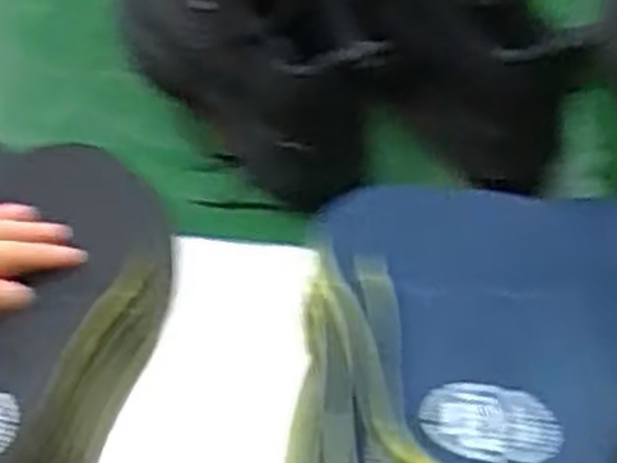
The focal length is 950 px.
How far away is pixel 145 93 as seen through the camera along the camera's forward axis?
698mm

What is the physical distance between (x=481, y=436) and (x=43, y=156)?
0.367 meters

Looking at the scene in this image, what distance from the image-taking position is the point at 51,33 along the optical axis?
0.745 m

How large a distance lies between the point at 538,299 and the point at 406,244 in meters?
0.071

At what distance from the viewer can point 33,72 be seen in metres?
0.713

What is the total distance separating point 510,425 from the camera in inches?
12.36

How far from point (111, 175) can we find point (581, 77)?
308mm

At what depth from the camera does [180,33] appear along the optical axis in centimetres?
68.0

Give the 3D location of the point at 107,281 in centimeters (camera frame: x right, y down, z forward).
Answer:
(-10.5, 2.6, 48.9)

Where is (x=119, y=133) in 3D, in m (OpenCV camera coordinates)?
(-0.137, -0.071, 0.680)

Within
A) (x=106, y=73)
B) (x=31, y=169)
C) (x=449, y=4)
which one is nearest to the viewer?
(x=31, y=169)

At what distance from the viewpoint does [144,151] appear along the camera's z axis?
0.672 meters

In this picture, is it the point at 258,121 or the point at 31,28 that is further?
the point at 31,28

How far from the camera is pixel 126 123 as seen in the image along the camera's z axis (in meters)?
0.683

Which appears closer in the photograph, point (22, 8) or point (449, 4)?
point (449, 4)

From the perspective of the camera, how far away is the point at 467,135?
66.3 cm

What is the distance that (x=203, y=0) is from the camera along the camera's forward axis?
2.145 feet

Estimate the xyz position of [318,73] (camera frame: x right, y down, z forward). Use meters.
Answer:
(0.005, -0.095, 0.583)

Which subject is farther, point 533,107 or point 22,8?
point 22,8

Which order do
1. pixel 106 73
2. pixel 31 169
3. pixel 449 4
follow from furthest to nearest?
pixel 106 73, pixel 449 4, pixel 31 169

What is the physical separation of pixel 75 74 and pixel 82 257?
0.810ft

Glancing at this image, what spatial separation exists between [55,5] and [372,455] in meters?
0.566

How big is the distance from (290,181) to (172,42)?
0.137 meters
